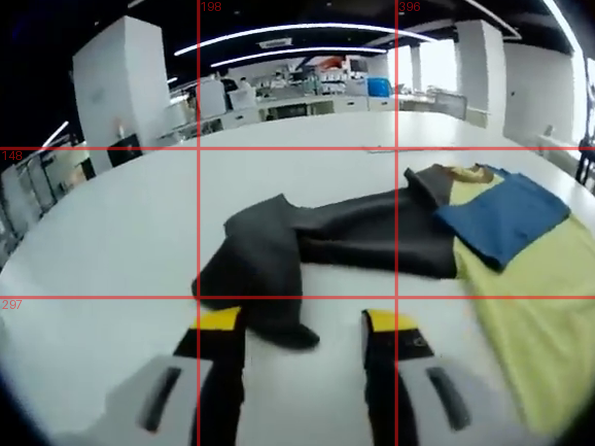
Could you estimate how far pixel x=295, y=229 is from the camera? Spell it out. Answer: seventeen centimetres
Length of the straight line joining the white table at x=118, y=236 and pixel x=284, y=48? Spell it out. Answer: seven hundred eight centimetres
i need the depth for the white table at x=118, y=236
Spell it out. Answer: twenty-six centimetres
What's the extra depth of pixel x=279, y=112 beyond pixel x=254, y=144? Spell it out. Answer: two hundred forty-two centimetres
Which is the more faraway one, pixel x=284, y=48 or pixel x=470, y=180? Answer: pixel x=284, y=48
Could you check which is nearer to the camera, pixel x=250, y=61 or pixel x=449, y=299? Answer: pixel x=449, y=299
